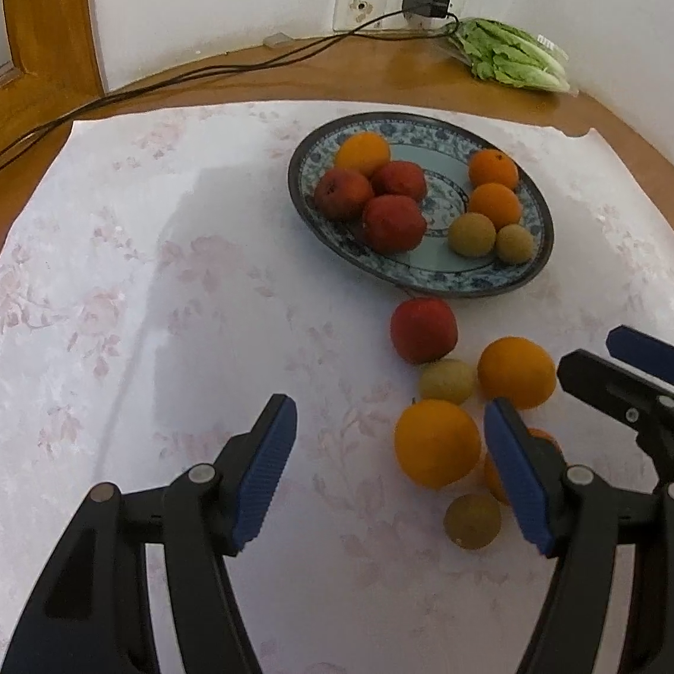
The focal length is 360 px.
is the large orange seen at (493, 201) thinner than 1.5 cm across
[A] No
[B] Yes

A

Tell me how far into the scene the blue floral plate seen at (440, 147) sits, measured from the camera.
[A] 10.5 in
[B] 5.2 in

A

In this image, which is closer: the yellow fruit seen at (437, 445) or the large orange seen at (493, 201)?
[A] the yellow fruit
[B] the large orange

A

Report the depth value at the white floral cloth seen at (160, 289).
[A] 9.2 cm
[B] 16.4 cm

B

